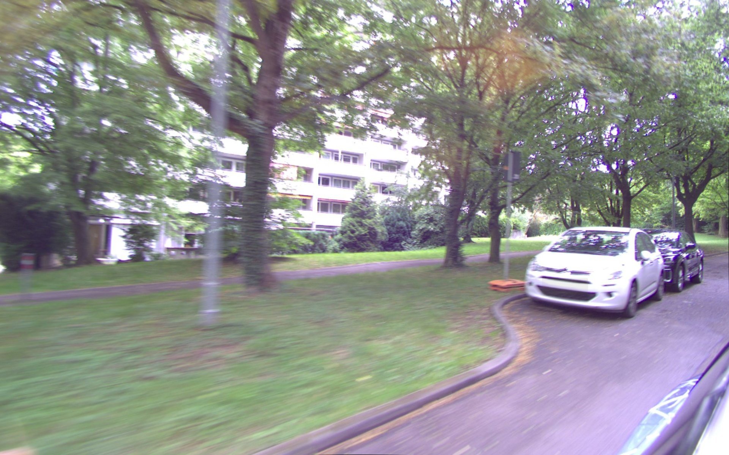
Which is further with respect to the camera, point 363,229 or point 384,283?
point 363,229

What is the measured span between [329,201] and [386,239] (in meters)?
11.6

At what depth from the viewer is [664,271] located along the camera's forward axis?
7.89m

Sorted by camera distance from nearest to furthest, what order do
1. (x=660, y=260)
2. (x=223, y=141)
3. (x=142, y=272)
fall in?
1. (x=223, y=141)
2. (x=660, y=260)
3. (x=142, y=272)

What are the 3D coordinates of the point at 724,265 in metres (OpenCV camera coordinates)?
(13.97, 1.58, 14.42)

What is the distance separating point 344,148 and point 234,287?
1270 inches

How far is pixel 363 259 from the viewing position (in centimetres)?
1670

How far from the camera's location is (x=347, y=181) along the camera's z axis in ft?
137

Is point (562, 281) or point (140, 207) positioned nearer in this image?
point (562, 281)

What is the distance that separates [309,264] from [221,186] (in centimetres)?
997

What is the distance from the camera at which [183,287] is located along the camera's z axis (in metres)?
9.43

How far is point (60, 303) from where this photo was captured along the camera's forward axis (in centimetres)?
689

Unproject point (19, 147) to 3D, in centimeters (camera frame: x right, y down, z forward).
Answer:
(-1681, -361, 1863)

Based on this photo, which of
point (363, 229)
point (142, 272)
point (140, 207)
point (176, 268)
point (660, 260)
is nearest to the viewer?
point (660, 260)

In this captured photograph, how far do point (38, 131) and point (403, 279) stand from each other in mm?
16488

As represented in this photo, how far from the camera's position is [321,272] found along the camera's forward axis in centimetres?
1309

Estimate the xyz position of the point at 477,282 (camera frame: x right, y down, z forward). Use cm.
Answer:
(278, 134, 890)

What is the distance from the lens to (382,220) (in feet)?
94.3

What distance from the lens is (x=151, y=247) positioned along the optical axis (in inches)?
1066

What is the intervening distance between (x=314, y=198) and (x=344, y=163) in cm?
566

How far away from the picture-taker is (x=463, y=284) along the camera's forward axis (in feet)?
27.6

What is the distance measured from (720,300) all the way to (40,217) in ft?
84.5

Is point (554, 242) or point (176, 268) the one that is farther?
point (176, 268)
